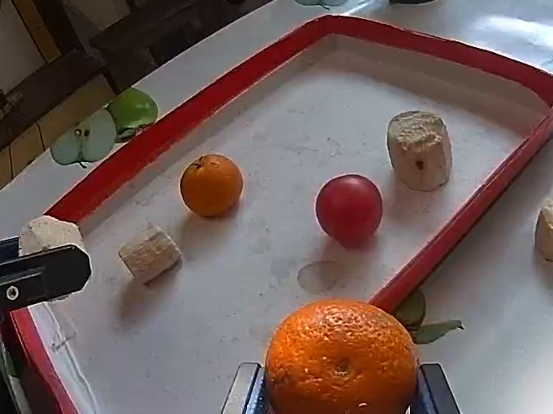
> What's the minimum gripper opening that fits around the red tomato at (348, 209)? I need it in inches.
Approximately 1.3 inches.
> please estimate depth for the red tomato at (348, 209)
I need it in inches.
Approximately 9.1 inches.
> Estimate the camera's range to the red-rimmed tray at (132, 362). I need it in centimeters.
Approximately 23.1 centimeters.
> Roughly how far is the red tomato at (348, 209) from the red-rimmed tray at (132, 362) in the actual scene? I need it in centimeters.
Approximately 12.8 centimeters.
